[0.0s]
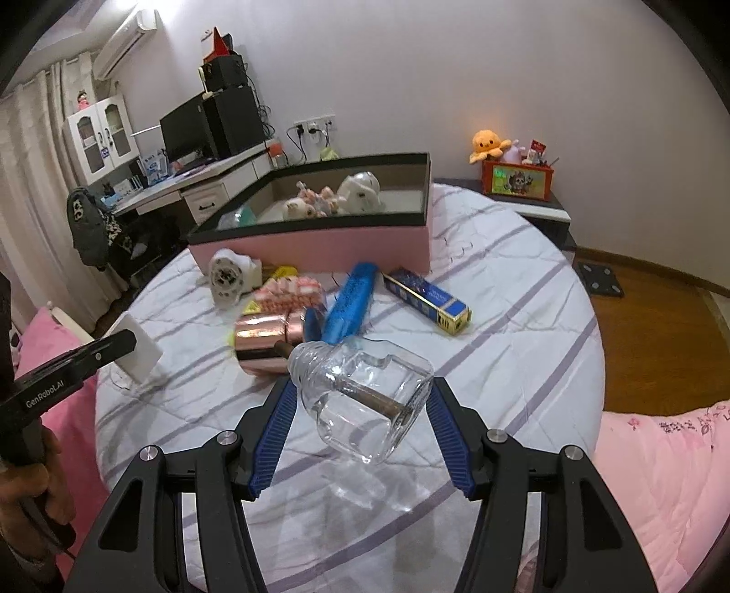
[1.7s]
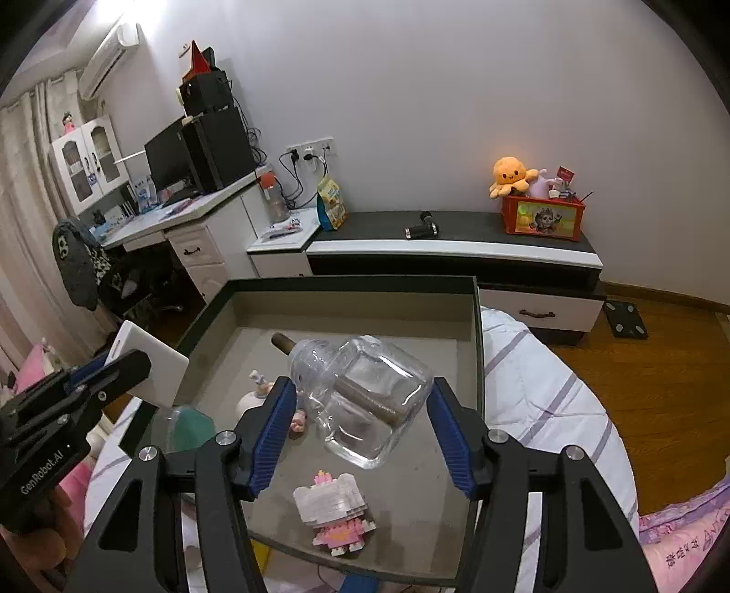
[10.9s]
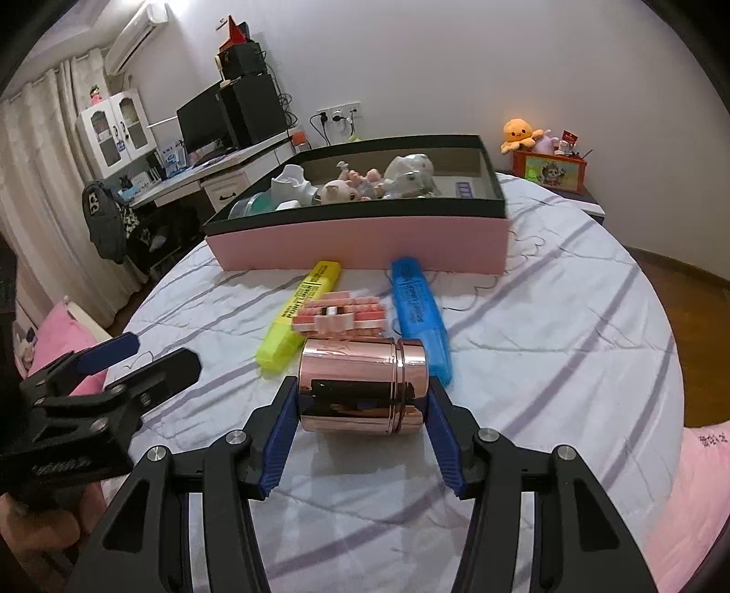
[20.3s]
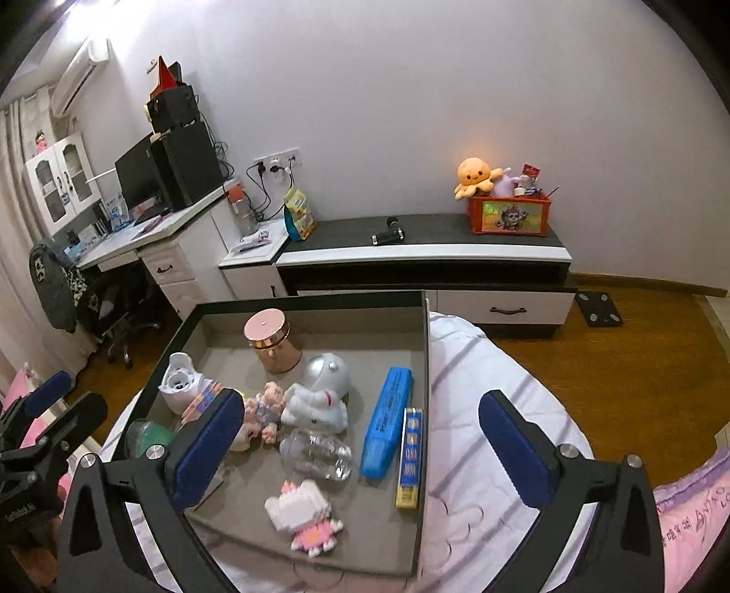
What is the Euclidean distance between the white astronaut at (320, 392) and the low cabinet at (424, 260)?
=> 81 cm.
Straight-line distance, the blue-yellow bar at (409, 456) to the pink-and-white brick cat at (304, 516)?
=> 8 cm.
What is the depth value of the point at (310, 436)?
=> 20 cm.
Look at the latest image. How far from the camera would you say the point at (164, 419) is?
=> 24 cm.
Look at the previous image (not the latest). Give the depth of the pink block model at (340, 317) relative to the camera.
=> 14 cm.
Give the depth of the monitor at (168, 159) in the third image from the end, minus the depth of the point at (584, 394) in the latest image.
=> 36 cm.
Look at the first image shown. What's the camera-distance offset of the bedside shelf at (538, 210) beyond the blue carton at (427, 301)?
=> 72 cm.
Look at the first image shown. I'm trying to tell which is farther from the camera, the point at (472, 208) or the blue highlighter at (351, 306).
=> The point at (472, 208).
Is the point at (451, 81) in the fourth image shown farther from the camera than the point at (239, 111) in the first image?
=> No.
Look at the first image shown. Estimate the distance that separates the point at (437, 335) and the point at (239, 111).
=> 149 cm.
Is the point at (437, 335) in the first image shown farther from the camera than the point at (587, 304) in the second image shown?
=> No.
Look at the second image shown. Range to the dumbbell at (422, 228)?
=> 99 cm.
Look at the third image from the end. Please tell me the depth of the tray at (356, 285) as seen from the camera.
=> 27 cm.
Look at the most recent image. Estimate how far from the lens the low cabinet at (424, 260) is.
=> 94 cm.
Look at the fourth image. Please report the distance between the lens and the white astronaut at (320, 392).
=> 20 cm.
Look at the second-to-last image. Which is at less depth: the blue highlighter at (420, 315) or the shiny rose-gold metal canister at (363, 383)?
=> The shiny rose-gold metal canister.
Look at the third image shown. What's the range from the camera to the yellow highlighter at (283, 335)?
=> 17 cm.
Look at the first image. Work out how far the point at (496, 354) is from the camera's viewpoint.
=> 17 cm.
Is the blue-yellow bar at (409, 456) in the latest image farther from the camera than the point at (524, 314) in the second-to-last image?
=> Yes.
